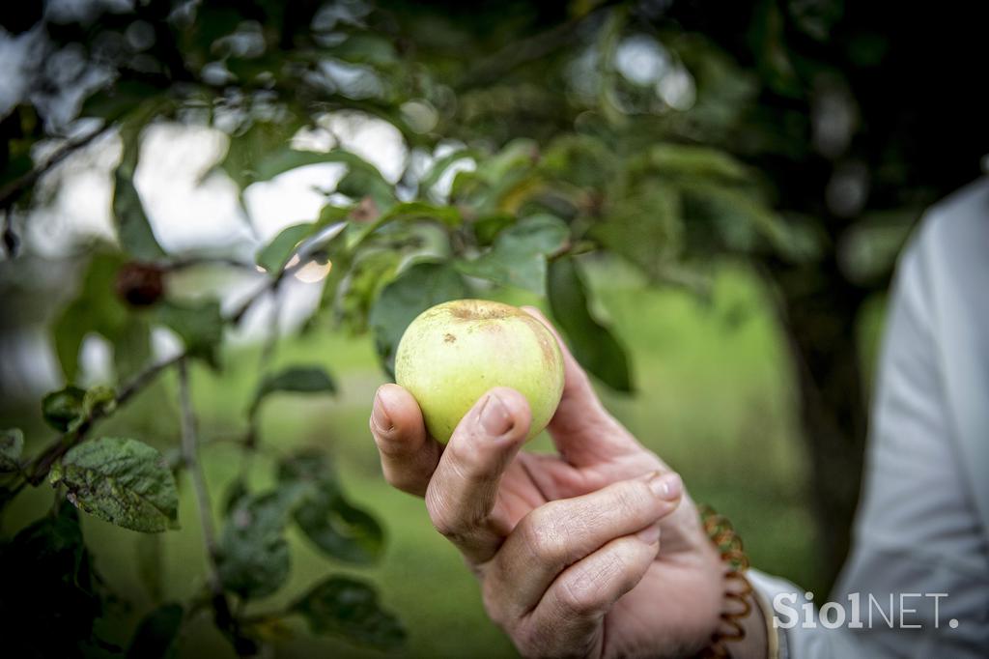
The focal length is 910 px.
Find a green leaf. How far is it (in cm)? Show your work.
Location: (132, 204)
Endpoints: (123, 128), (139, 259)
Span in pixels = √((139 − 123)² + (259 − 128)²) = 132 px
True span ≈ 5.3 cm
Distance from the camera = focal length × true span / span in pixels = 910 × 5.3 / 132 = 36.5 cm
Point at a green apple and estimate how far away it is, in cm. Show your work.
Location: (478, 361)
Endpoints: (395, 359), (561, 363)
Span in pixels = √((561 − 395)² + (363 − 359)²) = 166 px
True span ≈ 6.0 cm
Distance from the camera = focal length × true span / span in pixels = 910 × 6.0 / 166 = 32.9 cm
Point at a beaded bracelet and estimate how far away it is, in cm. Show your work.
Location: (733, 583)
Endpoints: (723, 516), (729, 656)
Span in pixels = √((729 − 723)² + (656 − 516)²) = 140 px
True span ≈ 6.5 cm
Distance from the camera = focal length × true span / span in pixels = 910 × 6.5 / 140 = 42.2 cm
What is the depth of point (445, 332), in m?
0.327
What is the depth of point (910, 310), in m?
0.624
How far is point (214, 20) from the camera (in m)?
0.395
